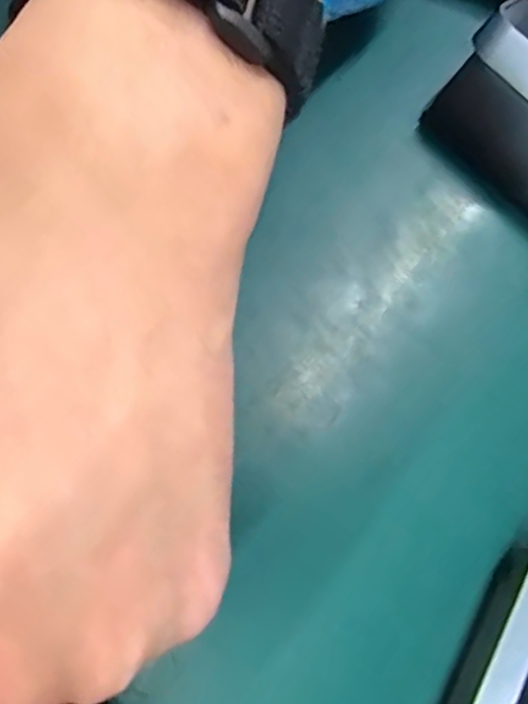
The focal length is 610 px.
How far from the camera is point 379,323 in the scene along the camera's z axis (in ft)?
0.618

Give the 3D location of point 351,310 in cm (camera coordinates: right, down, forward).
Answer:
(2.7, -1.3, 18.8)

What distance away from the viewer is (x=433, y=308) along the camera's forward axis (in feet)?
0.624

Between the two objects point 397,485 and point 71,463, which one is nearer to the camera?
point 71,463

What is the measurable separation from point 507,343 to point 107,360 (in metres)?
0.132

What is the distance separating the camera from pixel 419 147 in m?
0.206

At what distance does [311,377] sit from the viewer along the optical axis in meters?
0.185

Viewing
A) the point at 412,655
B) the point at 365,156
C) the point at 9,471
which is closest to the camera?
the point at 9,471

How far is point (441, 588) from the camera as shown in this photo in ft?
0.571

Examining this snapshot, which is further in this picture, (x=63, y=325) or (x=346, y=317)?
(x=346, y=317)

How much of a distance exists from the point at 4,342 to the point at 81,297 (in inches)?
0.55

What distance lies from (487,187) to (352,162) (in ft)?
0.144

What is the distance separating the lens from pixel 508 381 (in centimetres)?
18.5

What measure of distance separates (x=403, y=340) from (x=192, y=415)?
0.306ft

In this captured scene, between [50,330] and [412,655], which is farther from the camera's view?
[412,655]

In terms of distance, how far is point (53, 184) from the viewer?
0.326ft

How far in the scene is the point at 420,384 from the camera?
0.185m

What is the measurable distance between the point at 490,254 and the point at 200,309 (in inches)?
4.67

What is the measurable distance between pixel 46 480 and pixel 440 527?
122 mm

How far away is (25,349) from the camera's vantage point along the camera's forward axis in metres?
0.097

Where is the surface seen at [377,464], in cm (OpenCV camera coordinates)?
(3.4, 3.4, 18.2)

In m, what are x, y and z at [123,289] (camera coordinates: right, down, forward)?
(-0.024, -0.010, 0.104)

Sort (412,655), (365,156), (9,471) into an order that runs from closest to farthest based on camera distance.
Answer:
(9,471), (412,655), (365,156)
